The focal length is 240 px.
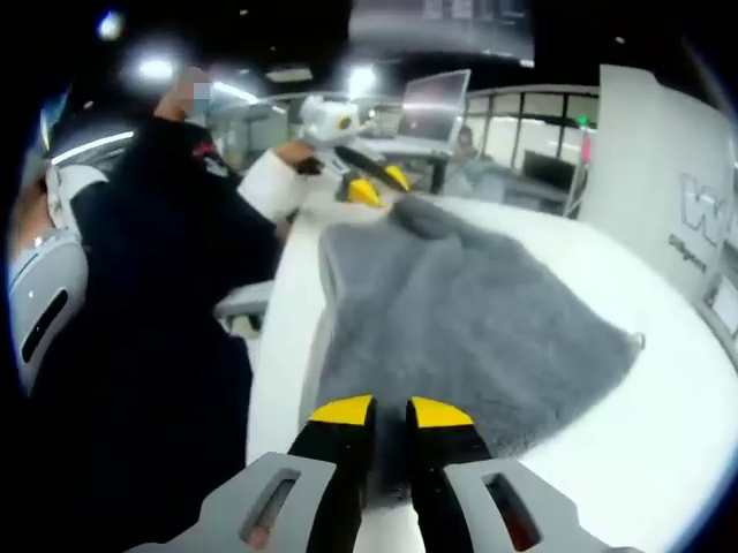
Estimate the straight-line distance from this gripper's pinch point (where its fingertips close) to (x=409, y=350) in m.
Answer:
0.041

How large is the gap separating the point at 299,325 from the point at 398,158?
482 mm

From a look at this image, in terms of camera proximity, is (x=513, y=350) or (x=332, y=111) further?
(x=332, y=111)

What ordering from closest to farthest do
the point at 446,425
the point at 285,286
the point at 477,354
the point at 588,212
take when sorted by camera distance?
1. the point at 446,425
2. the point at 477,354
3. the point at 285,286
4. the point at 588,212

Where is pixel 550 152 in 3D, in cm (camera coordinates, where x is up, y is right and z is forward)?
(213.7, 262.2, 278.9)

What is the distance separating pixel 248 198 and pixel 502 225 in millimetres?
525

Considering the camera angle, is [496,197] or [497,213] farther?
[496,197]

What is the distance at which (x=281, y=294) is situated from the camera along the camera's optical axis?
22.9 cm

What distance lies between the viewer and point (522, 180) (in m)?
2.001

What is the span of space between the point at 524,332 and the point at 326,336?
0.173 meters

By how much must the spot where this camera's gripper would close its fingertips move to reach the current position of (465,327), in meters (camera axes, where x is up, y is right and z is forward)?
(0.022, 0.054, 0.064)

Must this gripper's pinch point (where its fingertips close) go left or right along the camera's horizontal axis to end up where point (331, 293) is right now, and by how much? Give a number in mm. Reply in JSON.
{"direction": "left", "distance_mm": 64}

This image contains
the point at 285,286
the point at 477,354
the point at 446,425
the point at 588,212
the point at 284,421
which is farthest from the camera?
the point at 588,212

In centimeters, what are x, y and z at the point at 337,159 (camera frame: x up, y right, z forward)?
(18.5, -7.0, 31.6)

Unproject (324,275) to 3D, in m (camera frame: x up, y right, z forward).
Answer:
(0.012, -0.067, 0.263)

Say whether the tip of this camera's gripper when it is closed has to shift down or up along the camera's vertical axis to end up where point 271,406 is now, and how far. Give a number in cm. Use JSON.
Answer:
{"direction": "down", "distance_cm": 2.2}

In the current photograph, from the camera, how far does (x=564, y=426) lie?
0.122 m

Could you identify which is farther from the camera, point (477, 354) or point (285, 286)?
point (285, 286)

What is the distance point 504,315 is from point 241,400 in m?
0.270

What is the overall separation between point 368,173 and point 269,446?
35.3 cm

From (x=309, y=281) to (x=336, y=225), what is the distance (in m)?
0.147

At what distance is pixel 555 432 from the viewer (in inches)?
4.70

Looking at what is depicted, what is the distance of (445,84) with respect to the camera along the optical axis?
481 millimetres

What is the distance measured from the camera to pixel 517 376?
6.07 inches

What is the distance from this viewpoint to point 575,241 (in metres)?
0.530

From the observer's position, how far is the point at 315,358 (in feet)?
0.563

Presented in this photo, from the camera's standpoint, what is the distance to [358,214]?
1.445ft
